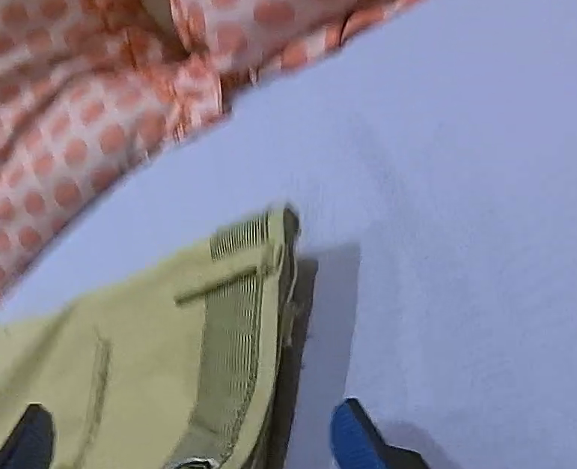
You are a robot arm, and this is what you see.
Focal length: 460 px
In this photo, of the point at (573, 289) and the point at (449, 22), the one closer to the camera is the point at (573, 289).
Looking at the point at (426, 42) and the point at (158, 131), what sits nearer the lens is the point at (426, 42).
The segment joining the point at (426, 42) and the point at (329, 39) has a length of 3.4 inches.
The point at (312, 431) lies at a distance from the point at (573, 289) of about 3.9 inches.
The distance from the camera to the point at (329, 39) comes out to 12.5 inches.
The point at (188, 276) sits 8.1 inches from the camera.
